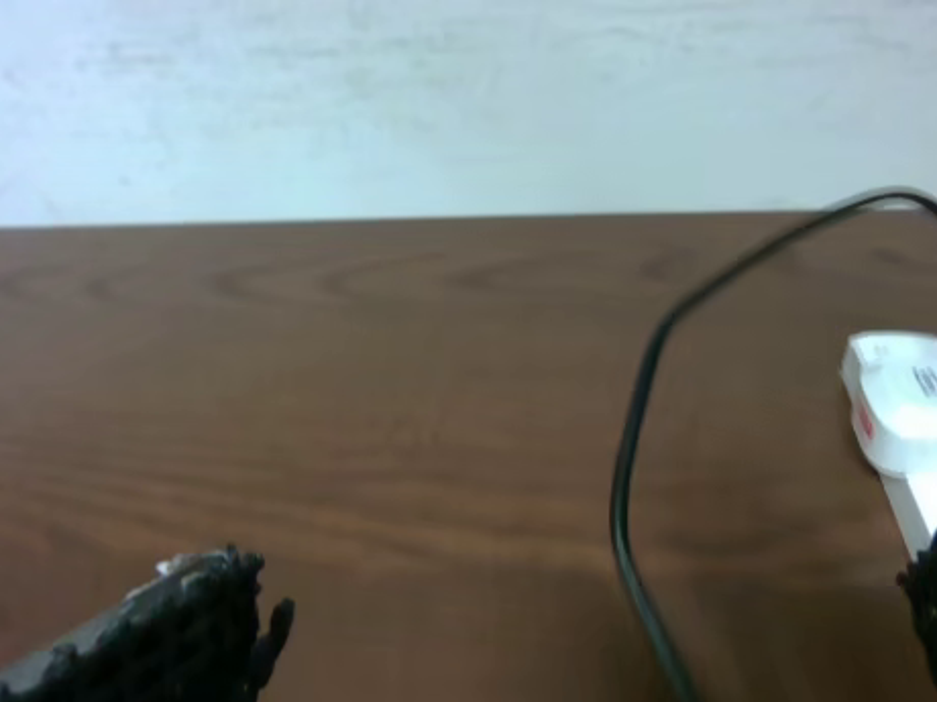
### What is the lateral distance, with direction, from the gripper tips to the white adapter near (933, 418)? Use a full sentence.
The sideways correction needed to align the end effector with the white adapter near (933, 418) is 14.8 centimeters right.

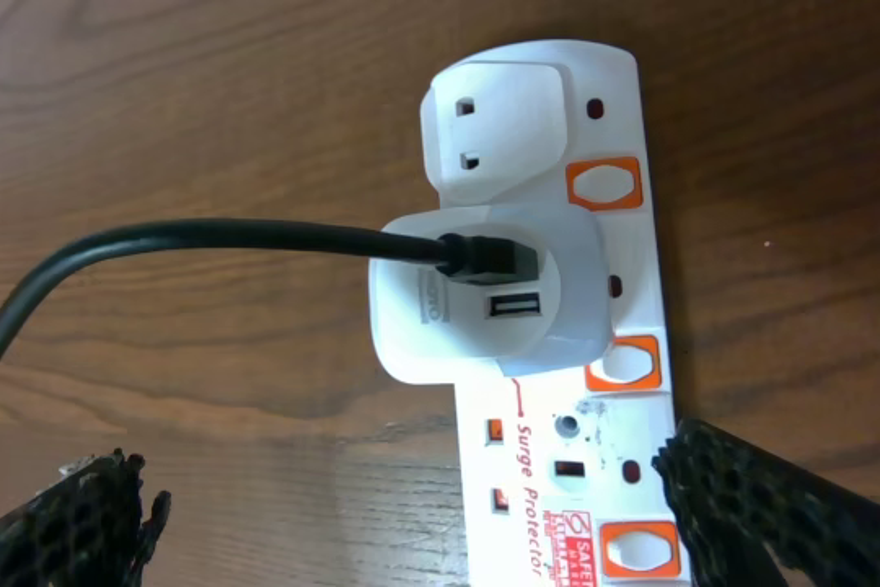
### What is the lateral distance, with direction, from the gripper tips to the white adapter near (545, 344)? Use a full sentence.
The sideways correction needed to align the end effector with the white adapter near (545, 344) is 4.1 centimeters right.

